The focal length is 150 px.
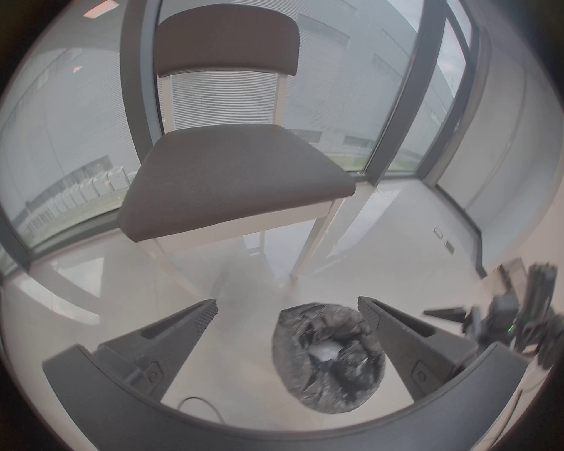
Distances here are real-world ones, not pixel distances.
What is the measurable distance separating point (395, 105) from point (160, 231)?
149.3cm

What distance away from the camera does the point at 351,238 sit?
30.17 inches

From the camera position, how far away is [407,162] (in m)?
1.489

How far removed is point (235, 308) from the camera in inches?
18.77

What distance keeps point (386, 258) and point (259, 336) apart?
725 millimetres

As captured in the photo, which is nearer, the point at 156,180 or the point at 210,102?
the point at 156,180

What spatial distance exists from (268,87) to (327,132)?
1.506 feet

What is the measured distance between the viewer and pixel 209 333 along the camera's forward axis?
40.5 centimetres

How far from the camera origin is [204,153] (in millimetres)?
234

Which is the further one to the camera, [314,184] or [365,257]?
[365,257]

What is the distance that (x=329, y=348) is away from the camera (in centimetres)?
31.2

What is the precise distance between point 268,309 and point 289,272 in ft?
0.553

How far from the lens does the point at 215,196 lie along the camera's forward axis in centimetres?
17.2

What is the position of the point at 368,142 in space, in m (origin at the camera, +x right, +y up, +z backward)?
(0.674, 0.653, -0.991)

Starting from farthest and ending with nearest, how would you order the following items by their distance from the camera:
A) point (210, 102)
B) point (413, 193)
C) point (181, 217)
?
point (413, 193), point (210, 102), point (181, 217)

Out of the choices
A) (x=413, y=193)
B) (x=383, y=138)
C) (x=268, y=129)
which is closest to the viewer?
(x=268, y=129)

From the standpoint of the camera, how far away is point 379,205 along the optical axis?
1031 millimetres

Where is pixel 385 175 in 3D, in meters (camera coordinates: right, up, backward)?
(1.066, 0.529, -1.332)

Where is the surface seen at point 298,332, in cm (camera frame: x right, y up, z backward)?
(3.3, -20.7, -26.0)

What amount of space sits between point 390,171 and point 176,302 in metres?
2.076

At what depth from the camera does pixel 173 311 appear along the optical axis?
16.45 inches

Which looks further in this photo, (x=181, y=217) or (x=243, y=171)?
(x=243, y=171)

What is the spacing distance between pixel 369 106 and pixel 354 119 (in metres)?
0.156
